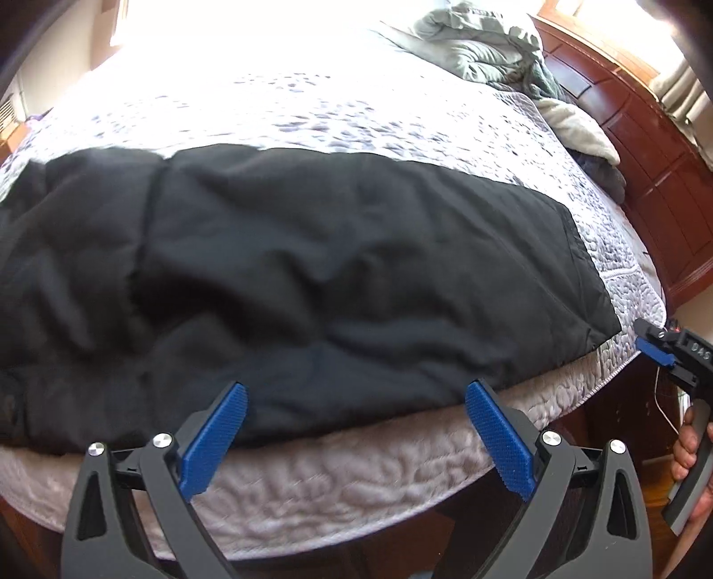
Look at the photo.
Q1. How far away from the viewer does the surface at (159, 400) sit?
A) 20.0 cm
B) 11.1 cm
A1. B) 11.1 cm

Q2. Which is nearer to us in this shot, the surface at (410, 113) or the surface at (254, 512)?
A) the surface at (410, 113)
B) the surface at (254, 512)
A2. B) the surface at (254, 512)

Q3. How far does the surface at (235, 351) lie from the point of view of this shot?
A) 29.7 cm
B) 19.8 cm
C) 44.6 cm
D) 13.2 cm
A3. D) 13.2 cm

